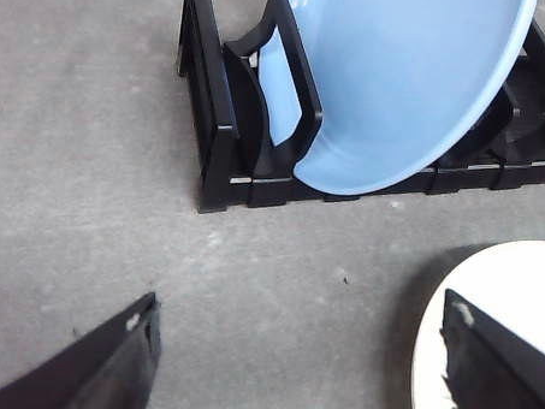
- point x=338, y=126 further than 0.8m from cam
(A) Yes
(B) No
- B
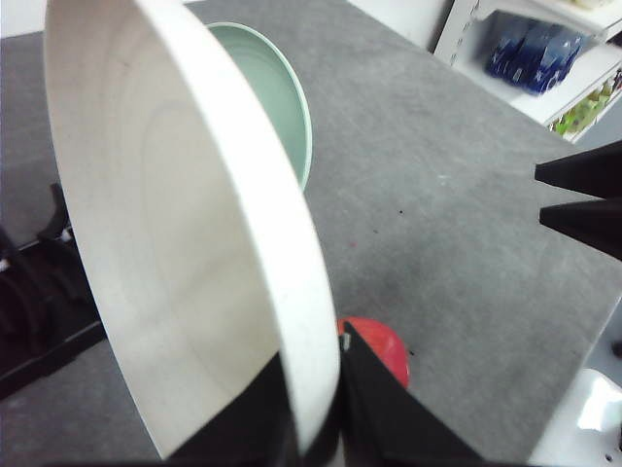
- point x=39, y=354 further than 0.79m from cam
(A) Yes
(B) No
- B
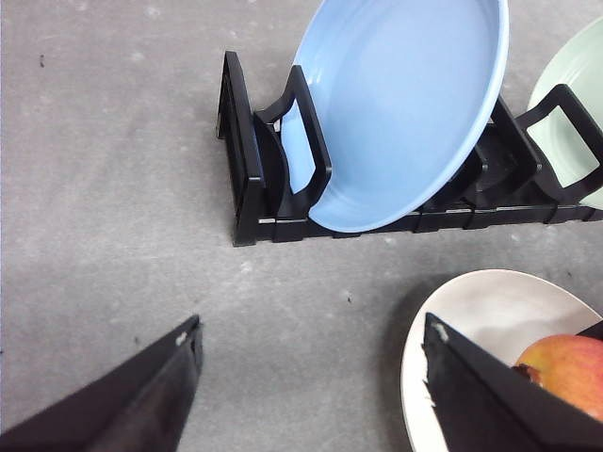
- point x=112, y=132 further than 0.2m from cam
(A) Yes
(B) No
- A
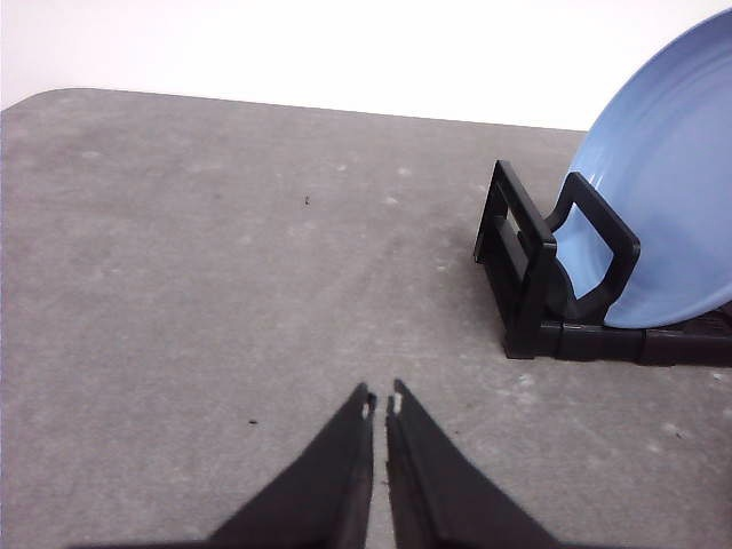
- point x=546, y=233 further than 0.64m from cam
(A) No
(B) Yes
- A
